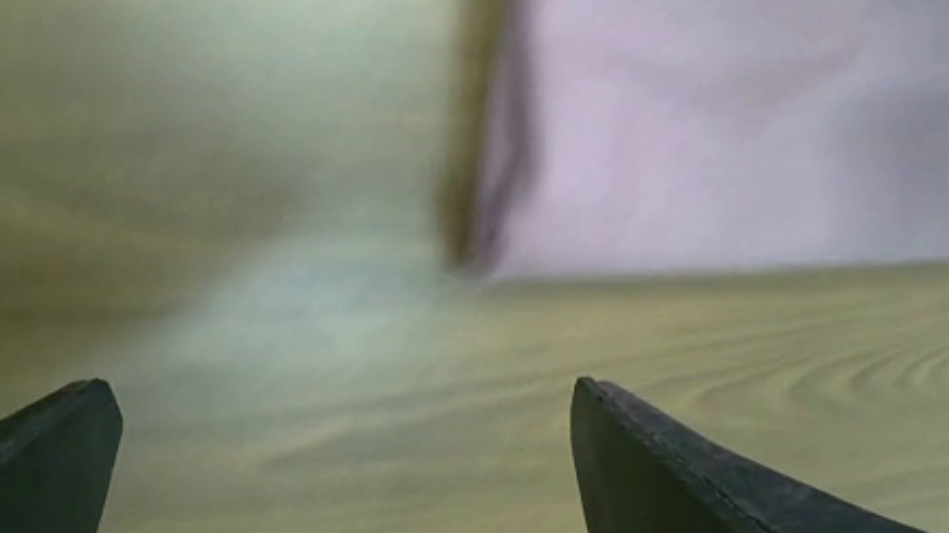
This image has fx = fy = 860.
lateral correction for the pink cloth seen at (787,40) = right
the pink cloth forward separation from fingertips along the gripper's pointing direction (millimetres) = 130
